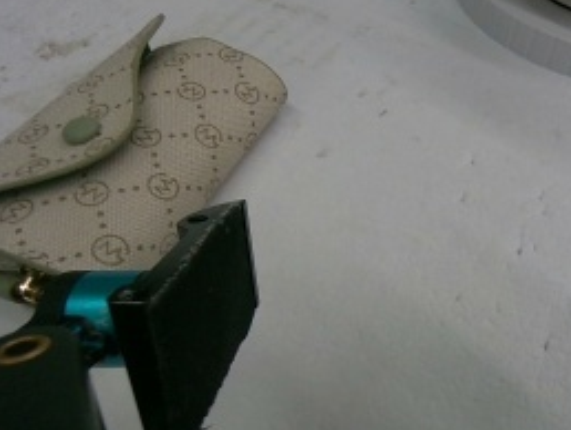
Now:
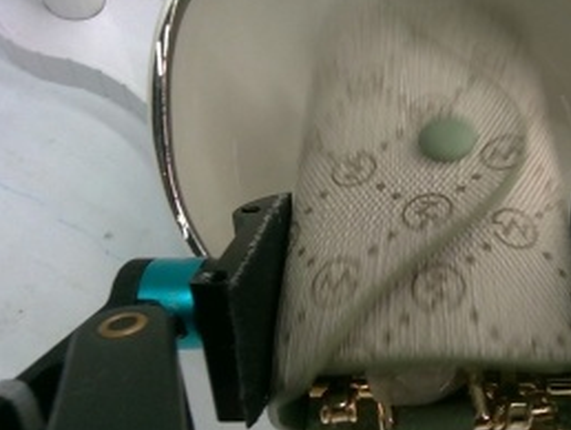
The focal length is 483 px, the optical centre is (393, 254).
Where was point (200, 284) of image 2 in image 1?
on the gripper
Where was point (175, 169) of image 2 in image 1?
out of view
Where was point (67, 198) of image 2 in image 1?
out of view
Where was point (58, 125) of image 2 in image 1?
out of view
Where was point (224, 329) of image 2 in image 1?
on the gripper
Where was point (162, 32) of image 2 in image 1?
out of view
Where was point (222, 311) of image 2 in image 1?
on the gripper
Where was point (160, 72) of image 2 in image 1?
out of view
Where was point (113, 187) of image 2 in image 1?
out of view
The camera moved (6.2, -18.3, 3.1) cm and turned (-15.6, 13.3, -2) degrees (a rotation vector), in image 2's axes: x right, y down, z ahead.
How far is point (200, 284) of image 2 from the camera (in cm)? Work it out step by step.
Same point in image 1: it moves with the camera, so can't triangulate
Depth by eye ~ 7.2 cm
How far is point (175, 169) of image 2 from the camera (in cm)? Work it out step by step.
Same point in image 1: out of view, so can't triangulate
Depth by eye ~ 10.2 cm
